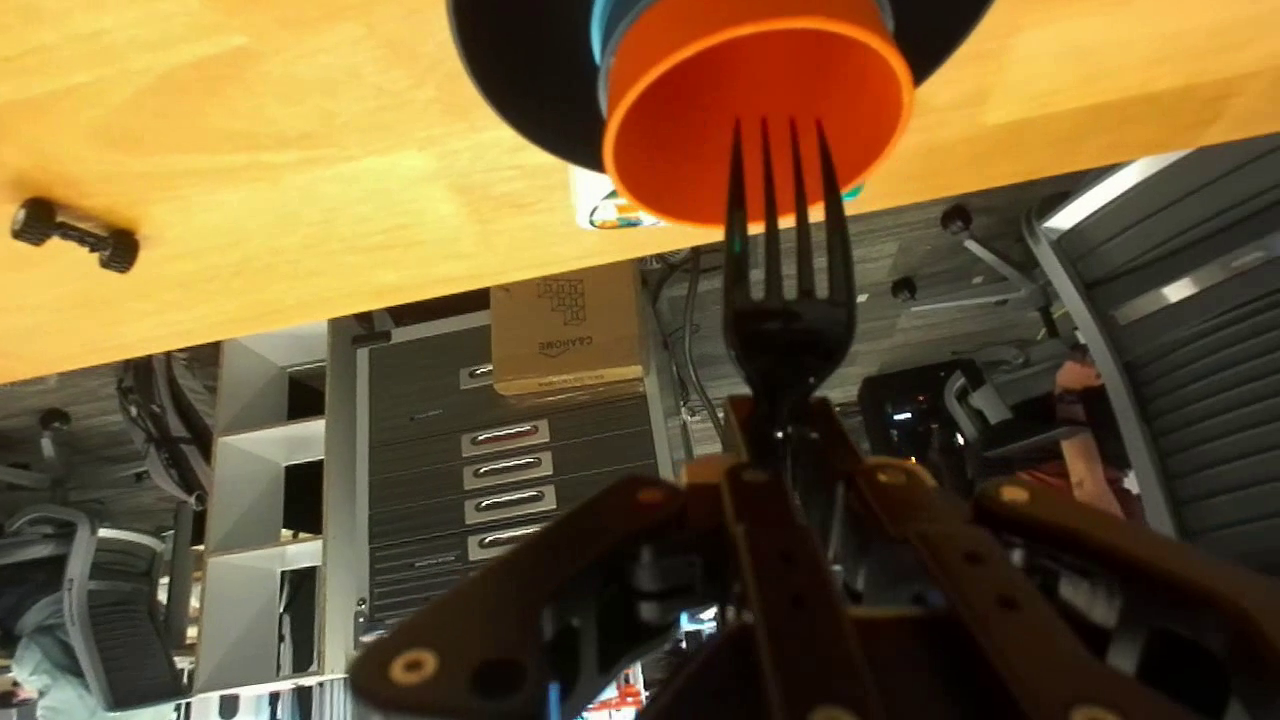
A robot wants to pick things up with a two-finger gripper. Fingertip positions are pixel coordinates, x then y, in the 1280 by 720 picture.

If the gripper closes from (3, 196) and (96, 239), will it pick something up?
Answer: No

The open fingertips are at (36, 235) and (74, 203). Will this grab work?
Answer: Yes

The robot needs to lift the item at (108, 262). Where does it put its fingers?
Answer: [[9, 196], [150, 254]]

